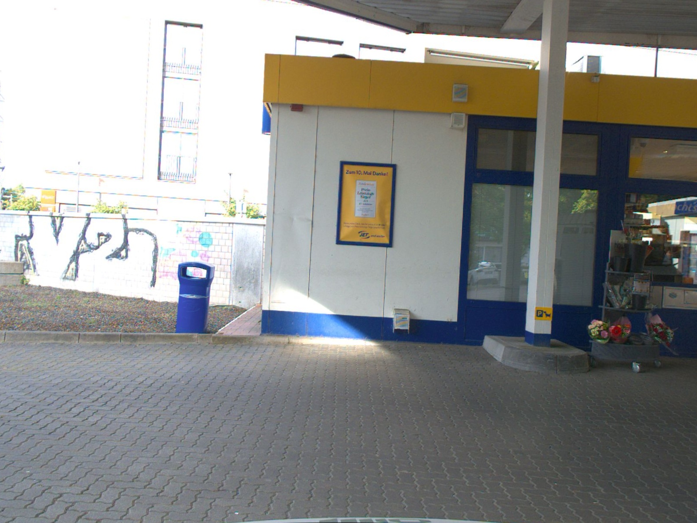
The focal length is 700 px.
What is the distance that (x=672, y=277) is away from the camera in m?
11.1

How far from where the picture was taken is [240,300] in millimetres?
14081

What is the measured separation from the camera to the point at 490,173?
929 centimetres

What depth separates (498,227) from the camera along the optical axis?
30.6 ft

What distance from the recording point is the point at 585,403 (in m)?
6.64

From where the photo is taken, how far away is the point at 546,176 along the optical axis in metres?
8.33

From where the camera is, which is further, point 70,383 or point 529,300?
point 529,300

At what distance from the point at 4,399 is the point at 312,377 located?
290 cm

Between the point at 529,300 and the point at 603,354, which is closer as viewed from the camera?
the point at 603,354

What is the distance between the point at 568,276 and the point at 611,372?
1755 millimetres

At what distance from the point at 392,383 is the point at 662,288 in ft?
14.5

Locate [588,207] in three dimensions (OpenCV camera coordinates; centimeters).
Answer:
(319, -69, 941)

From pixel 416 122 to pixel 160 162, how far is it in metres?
32.3

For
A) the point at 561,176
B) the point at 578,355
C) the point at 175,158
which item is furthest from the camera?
the point at 175,158

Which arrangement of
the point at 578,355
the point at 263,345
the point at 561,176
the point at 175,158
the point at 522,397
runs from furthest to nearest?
the point at 175,158, the point at 263,345, the point at 561,176, the point at 578,355, the point at 522,397

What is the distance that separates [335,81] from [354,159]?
992 millimetres

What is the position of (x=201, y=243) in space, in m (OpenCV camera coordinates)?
(-3.07, -0.35, 14.60)

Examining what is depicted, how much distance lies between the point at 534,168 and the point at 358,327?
308 centimetres

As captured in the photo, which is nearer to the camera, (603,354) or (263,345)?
(603,354)

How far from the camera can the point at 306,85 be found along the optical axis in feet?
29.9

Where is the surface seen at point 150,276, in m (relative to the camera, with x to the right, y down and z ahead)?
(-4.38, 0.33, 15.53)

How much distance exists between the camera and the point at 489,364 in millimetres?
8050

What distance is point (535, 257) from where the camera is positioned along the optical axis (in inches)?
342
